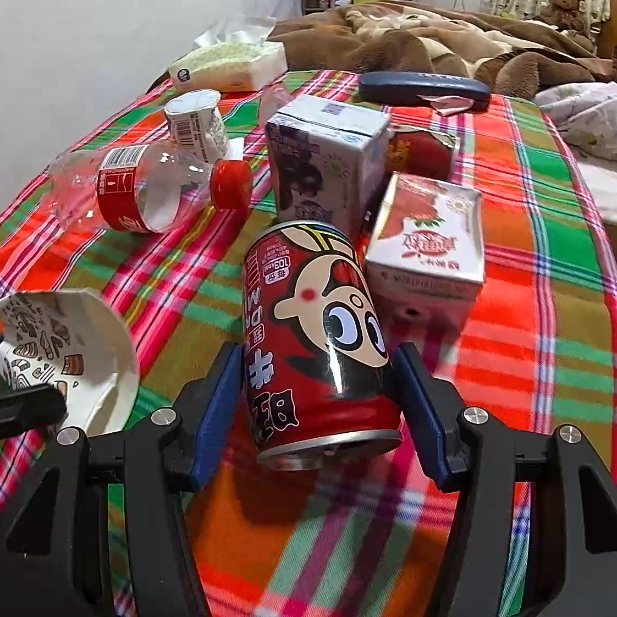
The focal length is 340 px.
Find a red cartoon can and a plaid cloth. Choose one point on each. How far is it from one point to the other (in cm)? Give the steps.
Red cartoon can: pixel (315, 352), depth ~ 9.4 cm
Plaid cloth: pixel (544, 352), depth ~ 13.2 cm
Gap in the image plane ~ 11.2 cm
Depth gap = 13.2 - 9.4 = 3.8 cm
Distance = sqrt(gap in the image plane**2 + depth gap**2) = sqrt(11.2**2 + 3.8**2) = 11.8 cm
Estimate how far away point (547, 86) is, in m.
0.417
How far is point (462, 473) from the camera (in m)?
0.061
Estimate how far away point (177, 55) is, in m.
1.179
